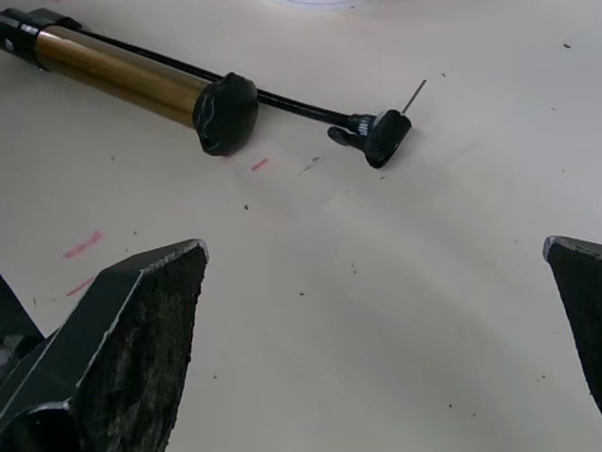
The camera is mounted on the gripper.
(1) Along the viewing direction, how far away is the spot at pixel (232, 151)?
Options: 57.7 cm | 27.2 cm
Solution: 27.2 cm
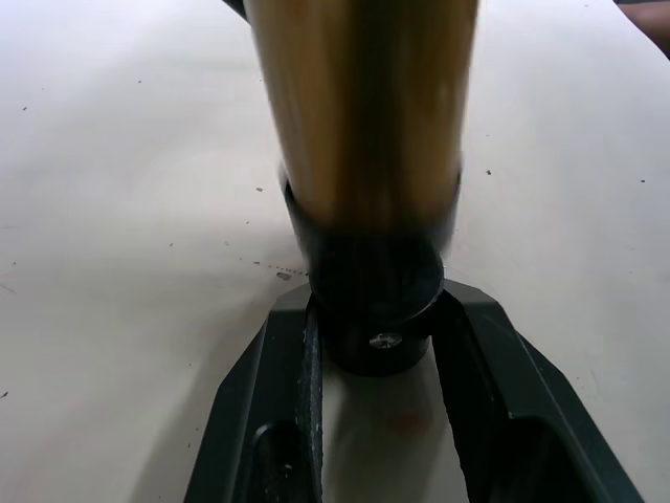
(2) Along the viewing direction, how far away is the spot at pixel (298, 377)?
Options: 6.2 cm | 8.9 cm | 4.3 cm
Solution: 6.2 cm
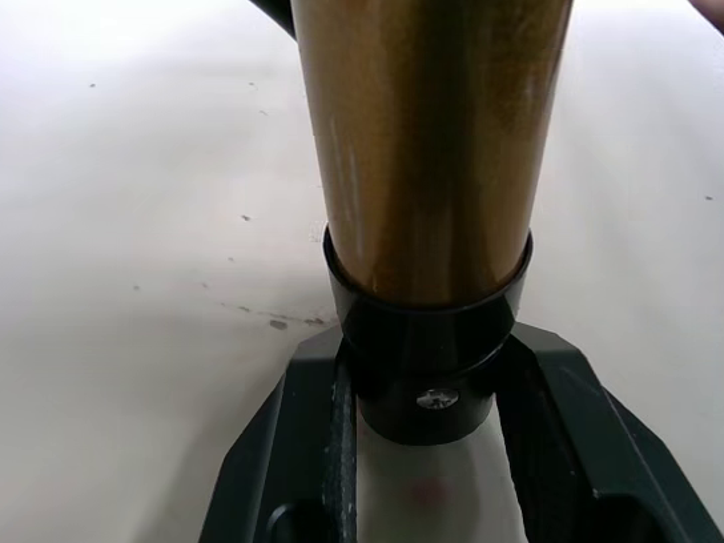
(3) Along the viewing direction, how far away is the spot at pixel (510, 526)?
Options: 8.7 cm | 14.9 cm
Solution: 8.7 cm
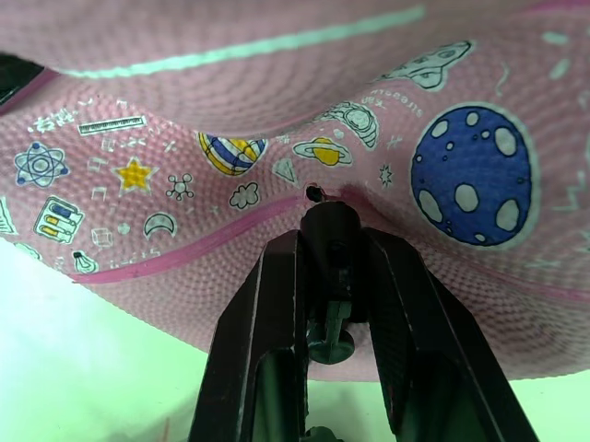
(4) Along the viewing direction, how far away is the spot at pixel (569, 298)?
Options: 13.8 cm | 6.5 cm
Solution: 6.5 cm
